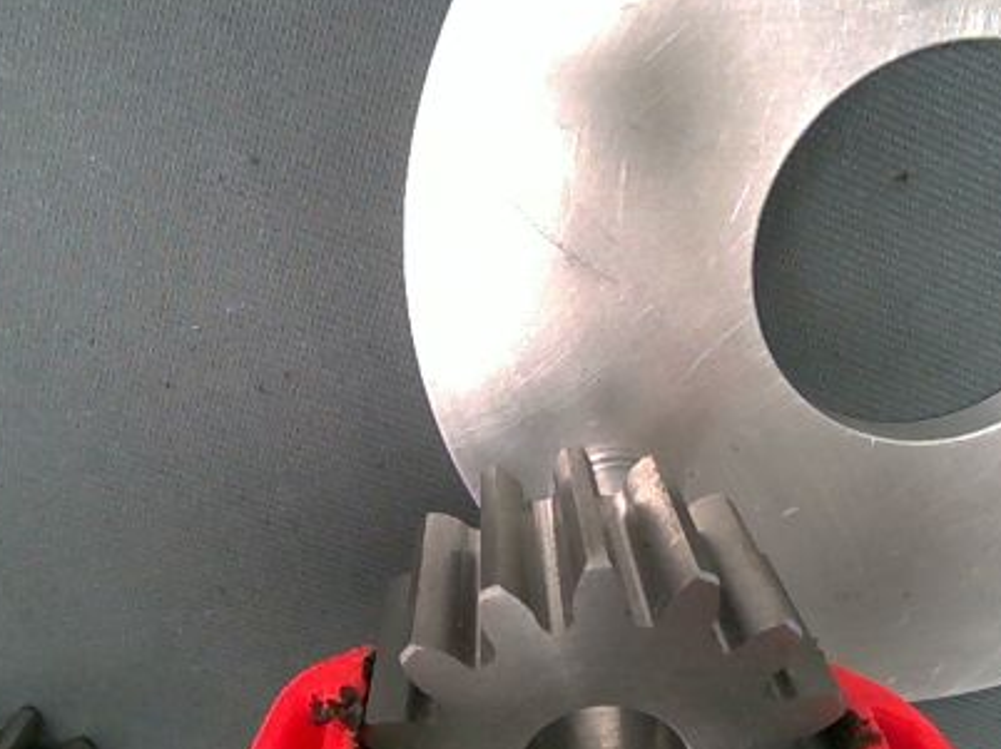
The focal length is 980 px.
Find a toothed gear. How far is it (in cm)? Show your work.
Position in the image: (606, 690)
Edge pixels: (371, 691), (841, 707)
Size in the image = sqrt((841 - 371)**2 + (707 - 691)**2) = 470 px
Physical size ~ 3.9 cm
Distance = focal length * physical size / size in the image = 980 * 3.9 / 470 = 8.1 cm
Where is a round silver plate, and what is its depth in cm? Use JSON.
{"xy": [661, 13], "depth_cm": 11.2}
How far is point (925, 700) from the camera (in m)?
0.159
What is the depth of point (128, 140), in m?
0.121
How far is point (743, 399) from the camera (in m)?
0.130
